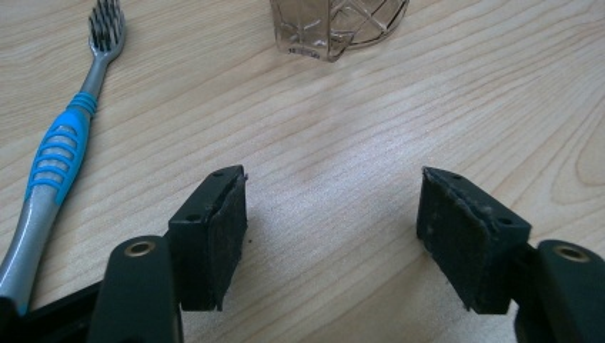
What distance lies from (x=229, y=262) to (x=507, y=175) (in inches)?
4.17

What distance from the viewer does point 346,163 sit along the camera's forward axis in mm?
119

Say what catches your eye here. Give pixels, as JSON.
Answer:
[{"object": "glass mug", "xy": [336, 27]}]

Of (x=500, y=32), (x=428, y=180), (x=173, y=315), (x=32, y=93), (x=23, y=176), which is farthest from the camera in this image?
(x=500, y=32)

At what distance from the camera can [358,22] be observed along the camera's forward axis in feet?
0.442

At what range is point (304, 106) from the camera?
133mm

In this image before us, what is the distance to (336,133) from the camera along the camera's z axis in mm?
126

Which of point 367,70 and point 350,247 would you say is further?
point 367,70

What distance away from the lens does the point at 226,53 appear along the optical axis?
0.149 m

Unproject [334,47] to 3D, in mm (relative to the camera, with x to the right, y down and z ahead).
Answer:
(15, -57, 141)

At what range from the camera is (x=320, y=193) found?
113 mm

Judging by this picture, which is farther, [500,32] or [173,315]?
[500,32]

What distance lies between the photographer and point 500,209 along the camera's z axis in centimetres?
6.8

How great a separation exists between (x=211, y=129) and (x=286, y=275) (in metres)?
0.066

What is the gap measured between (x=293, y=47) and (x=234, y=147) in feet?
0.192

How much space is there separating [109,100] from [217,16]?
0.233 feet

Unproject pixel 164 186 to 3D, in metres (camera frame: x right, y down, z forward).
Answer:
(-0.051, 0.005, 0.114)

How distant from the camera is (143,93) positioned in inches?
5.38
